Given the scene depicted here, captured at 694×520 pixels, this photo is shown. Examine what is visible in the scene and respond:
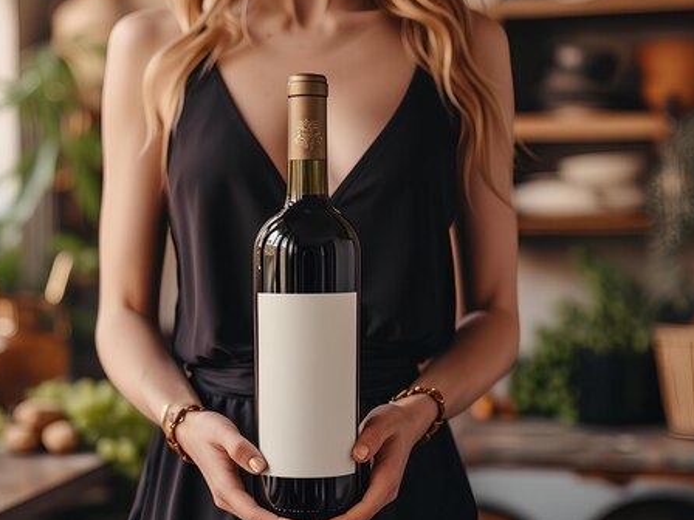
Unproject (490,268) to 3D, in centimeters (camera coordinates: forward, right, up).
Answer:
(106, 14, -1)

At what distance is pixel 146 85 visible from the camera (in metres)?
1.01

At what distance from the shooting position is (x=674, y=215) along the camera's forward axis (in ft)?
8.10

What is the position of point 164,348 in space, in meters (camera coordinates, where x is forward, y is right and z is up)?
(1.00, -0.17, -0.08)

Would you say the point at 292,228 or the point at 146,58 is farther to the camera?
the point at 146,58

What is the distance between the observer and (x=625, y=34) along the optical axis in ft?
9.15

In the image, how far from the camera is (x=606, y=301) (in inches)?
101

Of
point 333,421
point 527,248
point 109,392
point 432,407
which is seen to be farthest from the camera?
point 527,248

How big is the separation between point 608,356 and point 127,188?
168cm

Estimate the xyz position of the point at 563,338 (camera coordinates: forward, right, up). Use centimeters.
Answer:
(258, 51, -18)

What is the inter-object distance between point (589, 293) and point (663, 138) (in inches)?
19.2

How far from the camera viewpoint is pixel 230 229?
978 mm

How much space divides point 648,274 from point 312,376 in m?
2.18

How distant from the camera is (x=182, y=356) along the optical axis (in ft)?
3.34

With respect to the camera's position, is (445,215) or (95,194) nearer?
(445,215)

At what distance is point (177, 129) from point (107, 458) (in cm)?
96

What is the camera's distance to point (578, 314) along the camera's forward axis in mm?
2600

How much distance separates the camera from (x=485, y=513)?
223 centimetres

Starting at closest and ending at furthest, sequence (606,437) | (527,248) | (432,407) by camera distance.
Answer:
(432,407), (606,437), (527,248)

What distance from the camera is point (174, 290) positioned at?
8.86 feet

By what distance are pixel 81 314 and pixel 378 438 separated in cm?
195

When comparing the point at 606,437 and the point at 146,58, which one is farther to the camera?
the point at 606,437

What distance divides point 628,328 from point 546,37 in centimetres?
79
